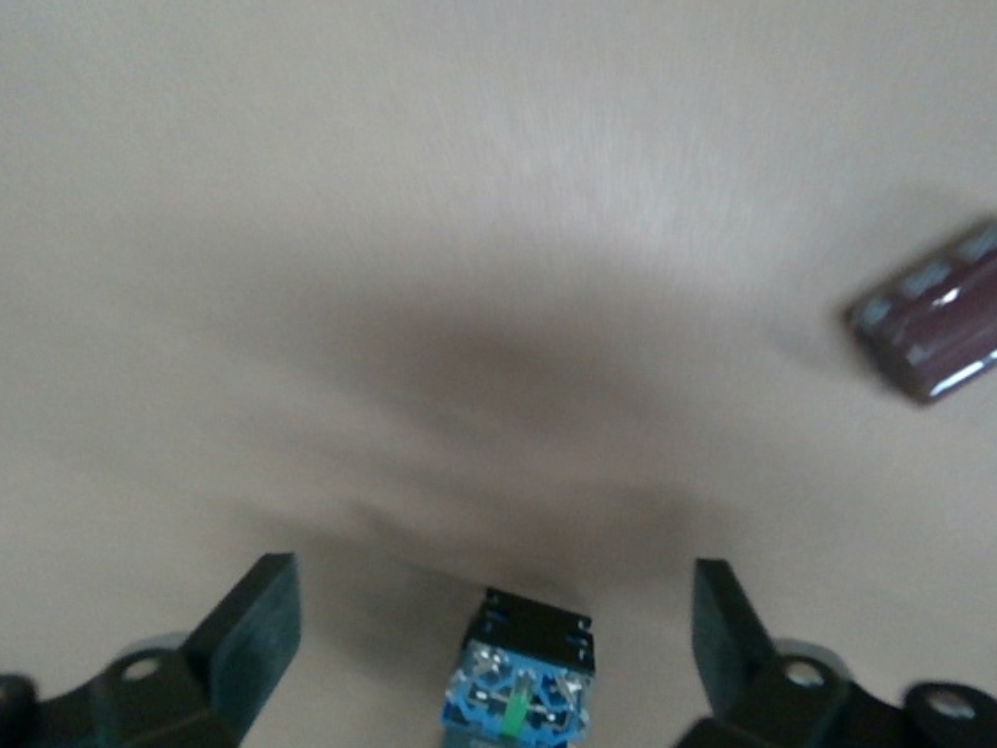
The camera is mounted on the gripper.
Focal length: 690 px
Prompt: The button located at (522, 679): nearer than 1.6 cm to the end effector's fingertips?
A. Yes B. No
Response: B. No

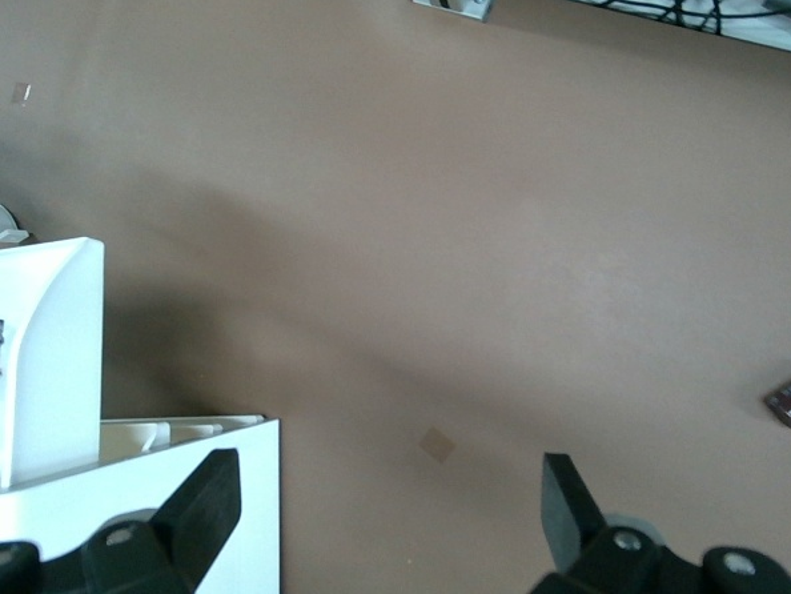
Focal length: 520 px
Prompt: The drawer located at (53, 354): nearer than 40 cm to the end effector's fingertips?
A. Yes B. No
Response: A. Yes

